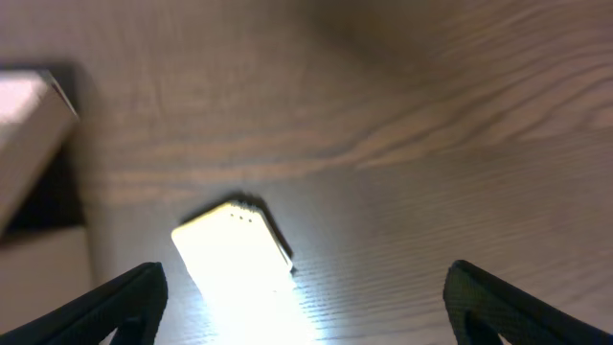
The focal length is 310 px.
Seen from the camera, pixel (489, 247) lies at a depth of 295 mm.
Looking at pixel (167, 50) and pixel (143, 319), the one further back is pixel (167, 50).
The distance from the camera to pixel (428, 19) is 283 mm.
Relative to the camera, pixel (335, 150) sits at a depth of 288 mm.
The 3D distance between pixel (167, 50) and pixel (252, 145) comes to 115 mm.
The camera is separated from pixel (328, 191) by 289 mm.
